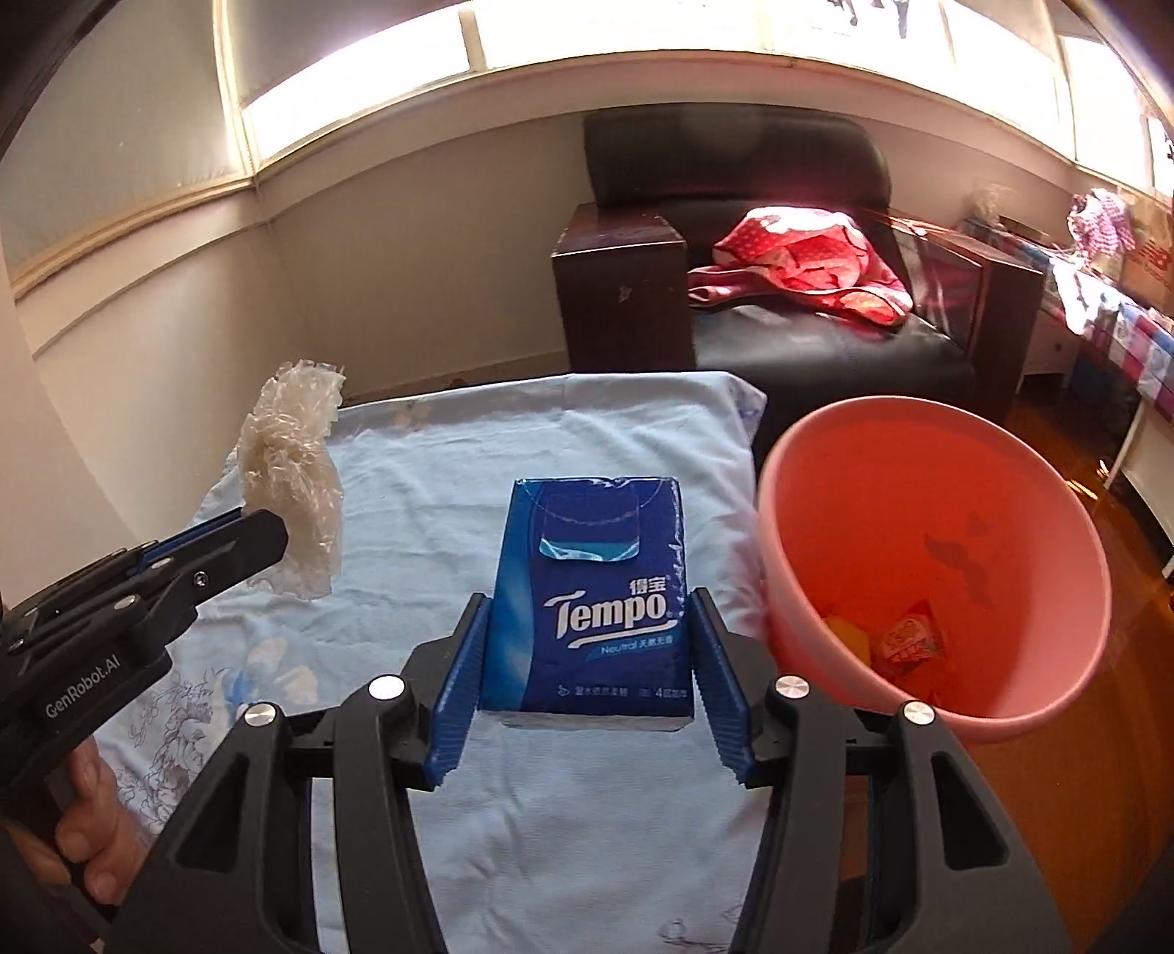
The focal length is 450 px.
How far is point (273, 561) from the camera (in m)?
0.12
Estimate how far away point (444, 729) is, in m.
0.07
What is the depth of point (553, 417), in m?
0.36
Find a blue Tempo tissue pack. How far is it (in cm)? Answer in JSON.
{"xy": [588, 634], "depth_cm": 10.6}
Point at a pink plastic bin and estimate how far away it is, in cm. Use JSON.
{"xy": [890, 505], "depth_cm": 27.8}
